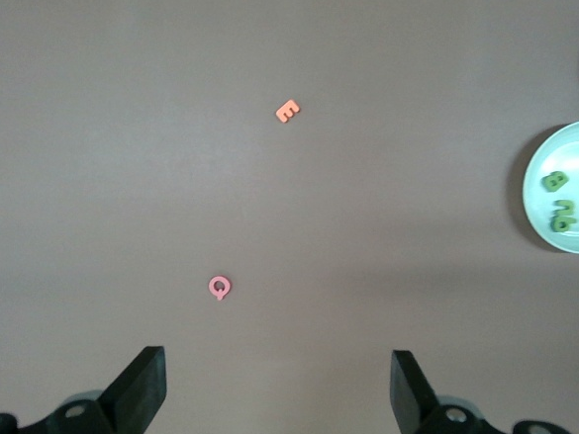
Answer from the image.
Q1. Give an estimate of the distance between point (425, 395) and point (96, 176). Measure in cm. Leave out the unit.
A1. 62

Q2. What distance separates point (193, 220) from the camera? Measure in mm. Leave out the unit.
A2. 608

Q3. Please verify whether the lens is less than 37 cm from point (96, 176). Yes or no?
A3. no

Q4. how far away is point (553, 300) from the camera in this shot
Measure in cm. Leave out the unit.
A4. 59

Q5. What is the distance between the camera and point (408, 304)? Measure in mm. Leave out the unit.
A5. 601

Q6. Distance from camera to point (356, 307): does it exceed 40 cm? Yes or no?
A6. yes

